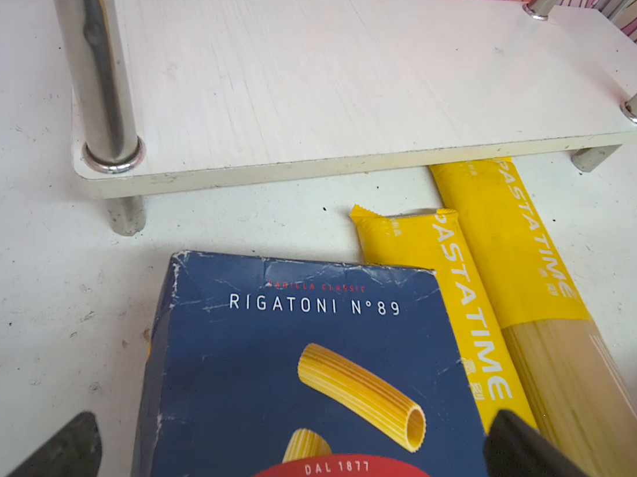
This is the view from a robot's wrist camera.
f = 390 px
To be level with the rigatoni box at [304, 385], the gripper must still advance 6 centimetres.
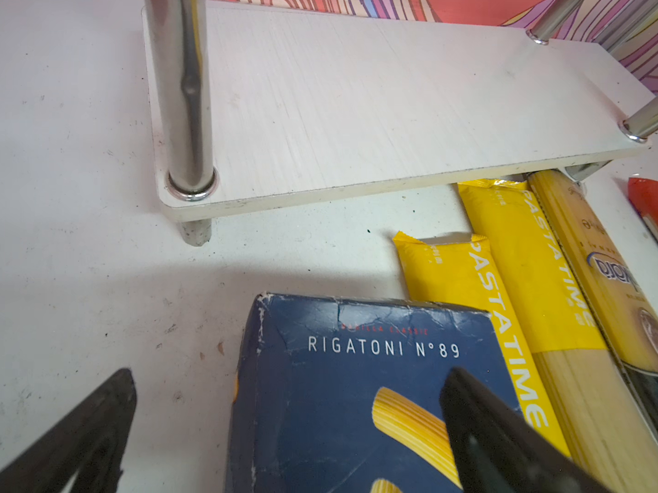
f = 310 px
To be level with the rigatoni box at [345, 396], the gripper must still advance 3 centimetres.
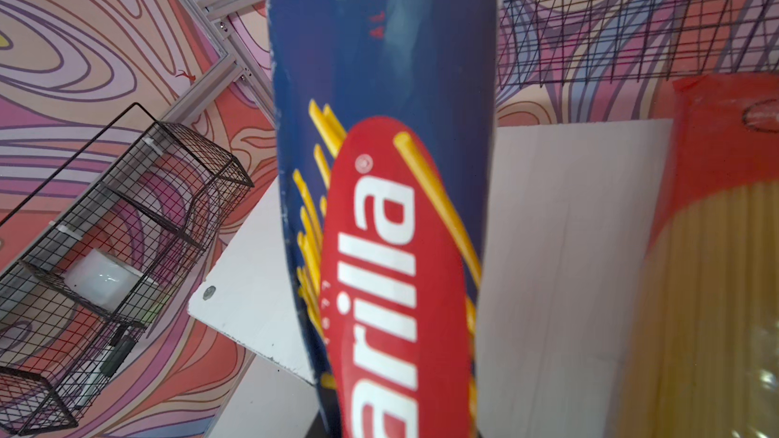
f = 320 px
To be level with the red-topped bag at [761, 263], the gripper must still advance 3 centimetres.
